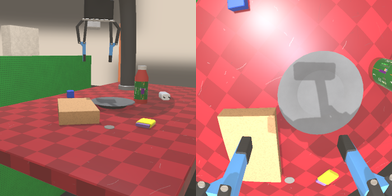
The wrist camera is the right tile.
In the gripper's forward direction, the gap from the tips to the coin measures 0.144 m.
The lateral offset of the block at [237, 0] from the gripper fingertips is 0.078 m to the left.
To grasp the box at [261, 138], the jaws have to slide left.
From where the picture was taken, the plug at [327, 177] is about 0.315 m away.
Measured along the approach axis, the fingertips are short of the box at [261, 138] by 0.112 m.
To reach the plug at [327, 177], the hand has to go right.
